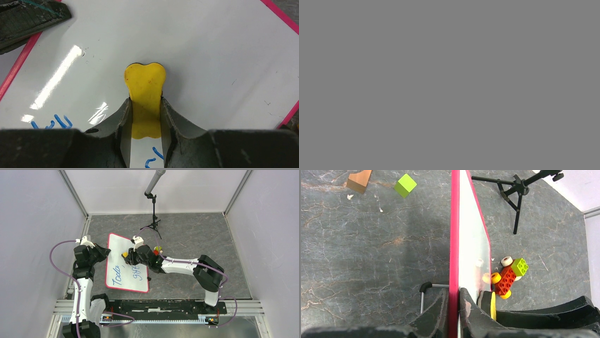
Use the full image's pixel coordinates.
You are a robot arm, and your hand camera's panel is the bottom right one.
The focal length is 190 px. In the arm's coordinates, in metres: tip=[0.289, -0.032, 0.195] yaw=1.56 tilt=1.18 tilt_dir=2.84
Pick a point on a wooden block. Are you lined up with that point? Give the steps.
Wooden block: pixel (359, 180)
Going straight down, the gripper lands at: (389, 300)
Offset right in the picture ≈ -0.062 m
Offset up in the picture ≈ 0.171 m
Picture right, in the arm's axes = (cos(yaw), sin(yaw)) = (cos(1.56), sin(1.56)) = (0.011, 1.000)
Picture up, in the arm's axes = (-sin(yaw), cos(yaw)) = (-1.000, 0.011)
Move = offset right × picture right + offset up × picture up = -0.062 × (0.011, 1.000) + 0.171 × (-1.000, 0.011) = (-0.172, -0.060) m
Goal = tip + move = (0.289, -0.032) + (-0.172, -0.060) = (0.117, -0.092) m
Length of the move = √((-0.172)² + (-0.060)²) = 0.182 m
Lined up (within 0.02 m)? 0.182 ≥ 0.02, so no
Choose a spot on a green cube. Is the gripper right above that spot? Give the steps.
Green cube: pixel (405, 185)
Going straight down, the gripper lands at: (389, 300)
Offset right in the picture ≈ 0.006 m
Offset up in the picture ≈ 0.190 m
Picture right, in the arm's axes = (cos(yaw), sin(yaw)) = (cos(1.56), sin(1.56)) = (0.011, 1.000)
Picture up, in the arm's axes = (-sin(yaw), cos(yaw)) = (-1.000, 0.011)
Move = offset right × picture right + offset up × picture up = 0.006 × (0.011, 1.000) + 0.190 × (-1.000, 0.011) = (-0.190, 0.008) m
Goal = tip + move = (0.289, -0.032) + (-0.190, 0.008) = (0.099, -0.024) m
Length of the move = √((-0.190)² + 0.008²) = 0.190 m
Lined up (within 0.02 m)? 0.190 ≥ 0.02, so no
